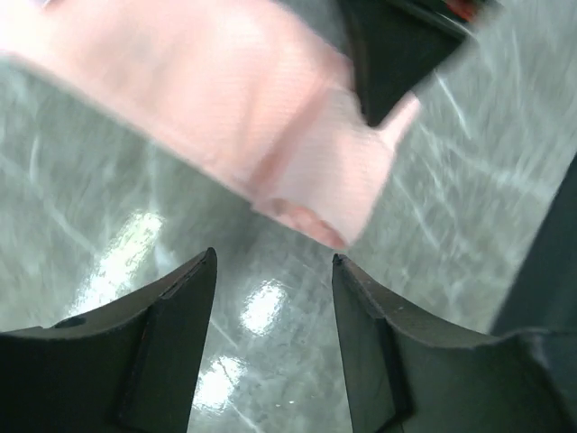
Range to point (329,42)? around 26.4 cm
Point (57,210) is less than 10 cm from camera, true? no
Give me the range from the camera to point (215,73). around 24.2 cm
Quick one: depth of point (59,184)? around 22.2 cm
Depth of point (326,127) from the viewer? around 24.0 cm
